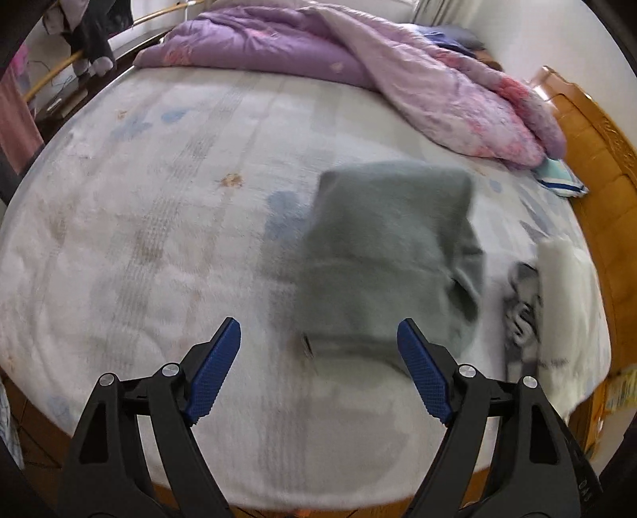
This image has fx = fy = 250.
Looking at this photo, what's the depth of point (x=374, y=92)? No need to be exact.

Its depth is about 56 cm.

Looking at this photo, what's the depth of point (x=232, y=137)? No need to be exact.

Its depth is about 37 cm.

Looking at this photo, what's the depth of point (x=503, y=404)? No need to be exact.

Its depth is about 6 cm.

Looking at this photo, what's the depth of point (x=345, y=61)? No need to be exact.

Its depth is about 50 cm.

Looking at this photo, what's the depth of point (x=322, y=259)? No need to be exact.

Its depth is about 21 cm.

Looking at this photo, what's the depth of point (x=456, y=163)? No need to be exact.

Its depth is about 50 cm.

